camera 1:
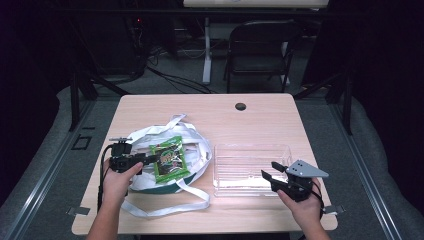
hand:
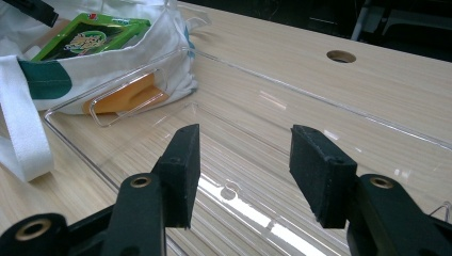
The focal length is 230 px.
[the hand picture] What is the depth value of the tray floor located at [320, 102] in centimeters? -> About 31.2 cm
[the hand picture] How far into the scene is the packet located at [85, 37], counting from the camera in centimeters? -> About 32.8 cm
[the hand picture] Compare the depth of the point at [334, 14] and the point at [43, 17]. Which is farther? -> The point at [334, 14]
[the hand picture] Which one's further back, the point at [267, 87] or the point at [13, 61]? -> The point at [267, 87]
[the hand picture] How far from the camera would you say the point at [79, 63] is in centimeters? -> About 22.2 cm
